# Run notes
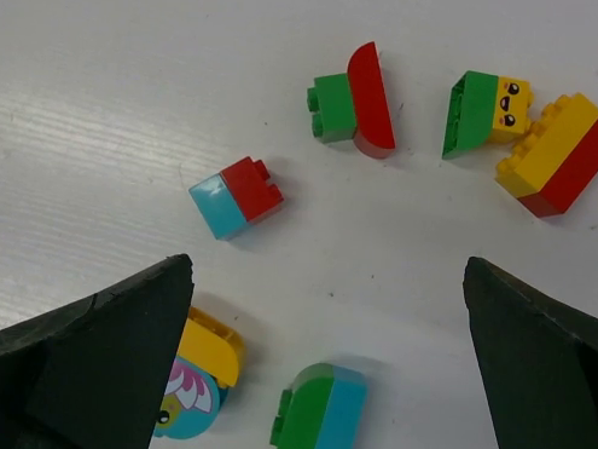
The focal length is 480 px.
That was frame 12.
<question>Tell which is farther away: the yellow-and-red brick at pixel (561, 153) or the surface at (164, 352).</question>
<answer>the yellow-and-red brick at pixel (561, 153)</answer>
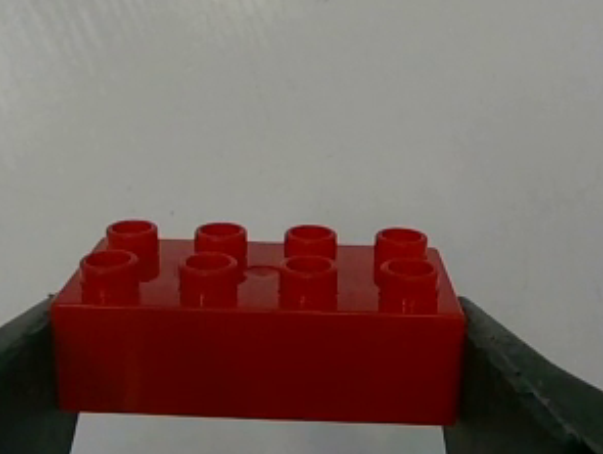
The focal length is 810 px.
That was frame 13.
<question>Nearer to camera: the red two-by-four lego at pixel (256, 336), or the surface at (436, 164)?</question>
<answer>the red two-by-four lego at pixel (256, 336)</answer>
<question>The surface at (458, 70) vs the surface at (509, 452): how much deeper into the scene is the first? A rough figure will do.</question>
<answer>203 mm</answer>
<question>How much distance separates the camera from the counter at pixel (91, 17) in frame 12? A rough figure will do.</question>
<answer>300 mm</answer>
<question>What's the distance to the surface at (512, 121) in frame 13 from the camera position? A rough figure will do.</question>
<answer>306 mm</answer>
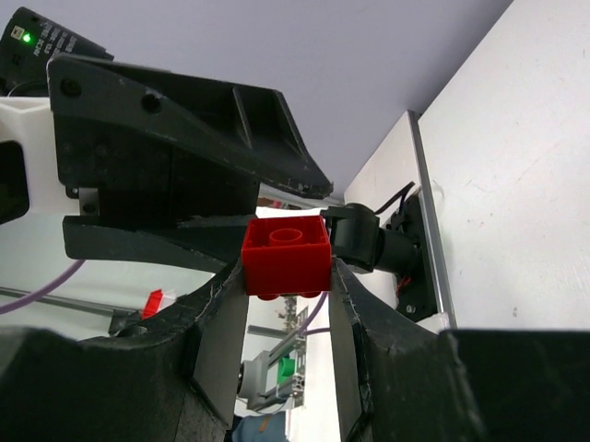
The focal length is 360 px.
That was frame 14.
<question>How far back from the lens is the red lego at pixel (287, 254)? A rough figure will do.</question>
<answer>127 mm</answer>
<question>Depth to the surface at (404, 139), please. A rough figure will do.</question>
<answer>665 mm</answer>
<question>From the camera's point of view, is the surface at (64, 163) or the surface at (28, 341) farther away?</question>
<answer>the surface at (64, 163)</answer>
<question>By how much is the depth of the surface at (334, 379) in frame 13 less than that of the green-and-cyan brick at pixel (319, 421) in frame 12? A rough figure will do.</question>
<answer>128 mm</answer>
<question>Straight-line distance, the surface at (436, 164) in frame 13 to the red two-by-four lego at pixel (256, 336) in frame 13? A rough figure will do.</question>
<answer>194 mm</answer>
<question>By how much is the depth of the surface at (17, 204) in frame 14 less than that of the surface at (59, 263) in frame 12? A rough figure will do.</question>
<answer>122 mm</answer>
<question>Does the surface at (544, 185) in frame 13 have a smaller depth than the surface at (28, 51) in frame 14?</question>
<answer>no</answer>
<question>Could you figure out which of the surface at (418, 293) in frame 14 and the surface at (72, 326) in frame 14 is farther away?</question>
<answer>the surface at (72, 326) in frame 14</answer>
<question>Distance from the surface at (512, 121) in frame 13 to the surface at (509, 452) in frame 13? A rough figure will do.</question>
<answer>225 mm</answer>
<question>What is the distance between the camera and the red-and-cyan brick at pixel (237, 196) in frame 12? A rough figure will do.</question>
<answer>262 mm</answer>
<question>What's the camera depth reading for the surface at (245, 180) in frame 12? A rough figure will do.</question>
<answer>262 mm</answer>
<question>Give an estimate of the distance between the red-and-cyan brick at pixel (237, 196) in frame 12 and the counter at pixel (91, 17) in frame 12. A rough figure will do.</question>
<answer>153 mm</answer>
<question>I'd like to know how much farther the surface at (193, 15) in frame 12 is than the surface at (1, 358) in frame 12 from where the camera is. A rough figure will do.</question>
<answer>222 mm</answer>
